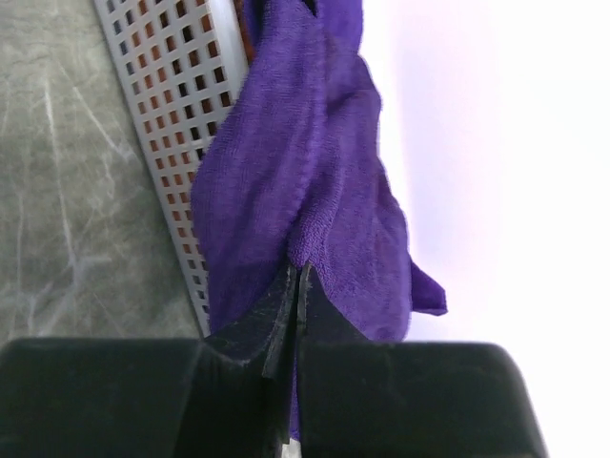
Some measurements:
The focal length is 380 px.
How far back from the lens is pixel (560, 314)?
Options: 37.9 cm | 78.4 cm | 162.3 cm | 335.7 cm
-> 37.9 cm
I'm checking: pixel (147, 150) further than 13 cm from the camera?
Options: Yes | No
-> Yes
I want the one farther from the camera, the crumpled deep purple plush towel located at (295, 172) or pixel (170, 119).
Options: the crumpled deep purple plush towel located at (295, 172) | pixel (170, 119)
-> pixel (170, 119)
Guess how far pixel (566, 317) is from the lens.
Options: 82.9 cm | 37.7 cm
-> 37.7 cm
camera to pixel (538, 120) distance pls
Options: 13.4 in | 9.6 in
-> 13.4 in
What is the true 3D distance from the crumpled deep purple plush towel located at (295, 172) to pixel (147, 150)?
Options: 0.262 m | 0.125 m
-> 0.125 m
